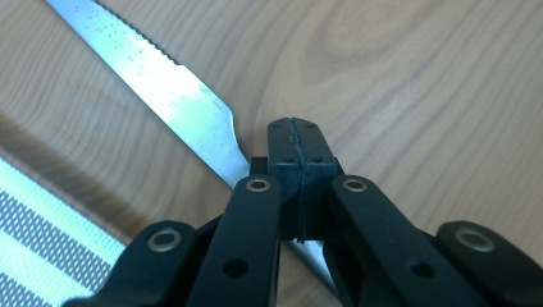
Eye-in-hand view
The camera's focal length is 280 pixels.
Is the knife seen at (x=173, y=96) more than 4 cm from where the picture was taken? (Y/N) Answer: Y
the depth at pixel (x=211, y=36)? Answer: roughly 11.1 cm
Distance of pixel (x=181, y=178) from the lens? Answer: roughly 10.6 cm
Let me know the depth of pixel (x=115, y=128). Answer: roughly 10.4 cm
